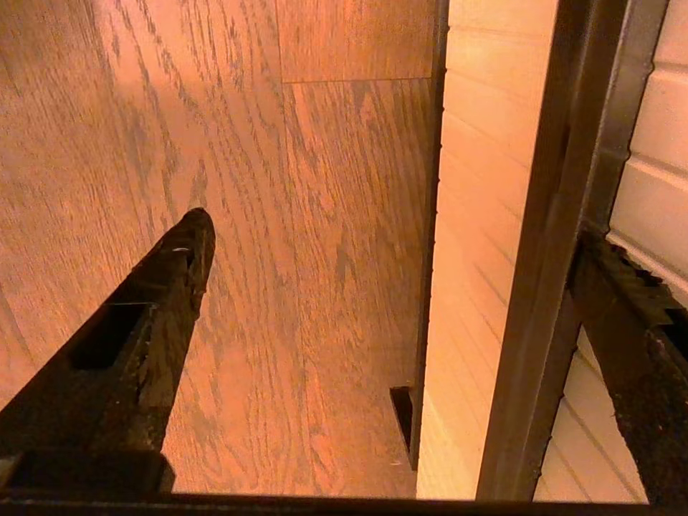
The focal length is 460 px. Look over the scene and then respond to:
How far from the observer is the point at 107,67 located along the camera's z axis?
351mm

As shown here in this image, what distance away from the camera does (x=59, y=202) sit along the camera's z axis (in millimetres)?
395

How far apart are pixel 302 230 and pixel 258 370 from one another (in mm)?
177

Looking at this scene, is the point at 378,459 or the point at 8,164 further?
the point at 378,459

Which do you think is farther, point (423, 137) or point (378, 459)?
point (378, 459)

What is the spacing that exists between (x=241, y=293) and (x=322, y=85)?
0.213m

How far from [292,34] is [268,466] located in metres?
0.501

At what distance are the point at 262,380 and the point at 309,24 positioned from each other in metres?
0.364

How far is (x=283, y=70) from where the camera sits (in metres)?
0.369

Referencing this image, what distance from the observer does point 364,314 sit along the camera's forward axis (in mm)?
496

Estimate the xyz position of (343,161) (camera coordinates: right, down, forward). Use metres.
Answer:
(-0.001, -0.086, 0.412)

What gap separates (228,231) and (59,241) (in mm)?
148

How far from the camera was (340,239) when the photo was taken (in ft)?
1.472

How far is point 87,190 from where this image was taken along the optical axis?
393mm

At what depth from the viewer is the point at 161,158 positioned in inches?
15.31

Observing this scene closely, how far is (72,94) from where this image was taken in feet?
1.171

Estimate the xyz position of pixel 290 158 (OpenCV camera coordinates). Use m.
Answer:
(-0.047, -0.087, 0.404)

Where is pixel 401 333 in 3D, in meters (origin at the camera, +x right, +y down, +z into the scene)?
(0.064, 0.084, 0.517)

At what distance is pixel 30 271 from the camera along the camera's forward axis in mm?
420

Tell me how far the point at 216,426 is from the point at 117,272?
224 mm

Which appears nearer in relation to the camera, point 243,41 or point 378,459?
point 243,41
